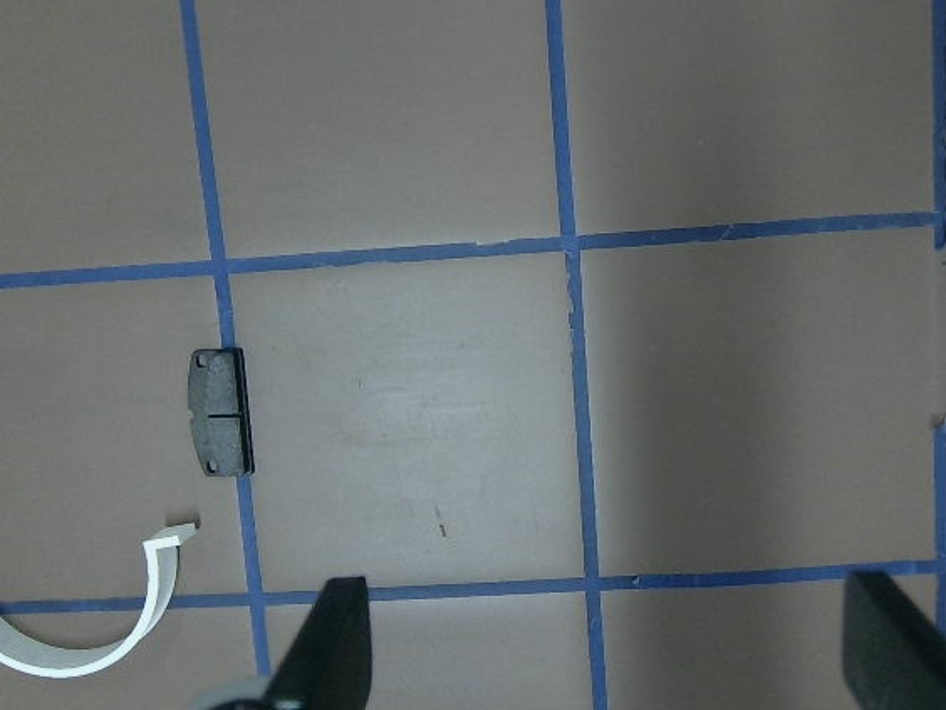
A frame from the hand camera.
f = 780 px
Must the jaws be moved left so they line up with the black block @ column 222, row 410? yes
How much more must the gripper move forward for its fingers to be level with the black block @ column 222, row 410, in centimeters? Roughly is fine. 37
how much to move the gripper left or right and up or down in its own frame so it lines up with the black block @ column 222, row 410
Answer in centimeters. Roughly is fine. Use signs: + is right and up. -23, -5
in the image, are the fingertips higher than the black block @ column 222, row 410 no
